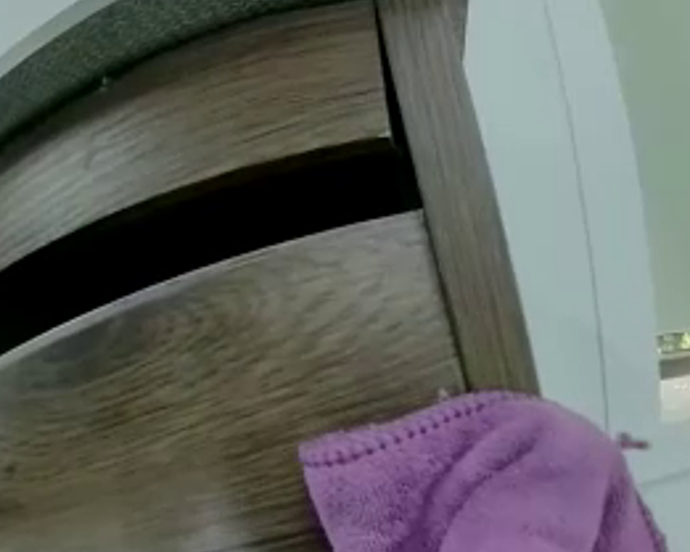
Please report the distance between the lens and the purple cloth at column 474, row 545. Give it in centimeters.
Looks like 7.7 centimeters.
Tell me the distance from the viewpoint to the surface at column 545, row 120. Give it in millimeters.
Its depth is about 568 millimeters.
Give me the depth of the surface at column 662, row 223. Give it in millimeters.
That's 630 millimeters.
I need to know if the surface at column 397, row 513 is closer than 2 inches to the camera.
no
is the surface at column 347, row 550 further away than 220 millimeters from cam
no
